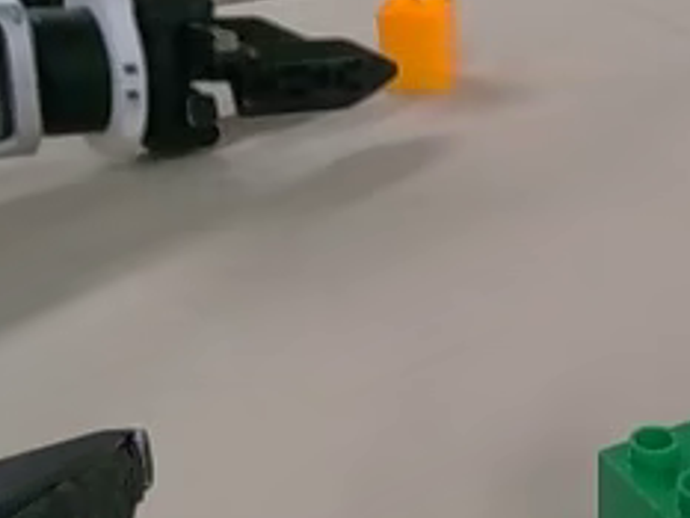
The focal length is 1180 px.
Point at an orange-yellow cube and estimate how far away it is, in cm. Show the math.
Position in the image: (413, 19)
Edge pixels: (380, 39), (454, 39)
Apparent span = 454 - 380 = 74 px
True span ~ 3.4 cm
Distance = focal length * true span / apparent span = 1180 * 3.4 / 74 = 54.2 cm
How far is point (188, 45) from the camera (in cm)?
46.1
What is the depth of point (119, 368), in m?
0.335
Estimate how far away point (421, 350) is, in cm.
33.4
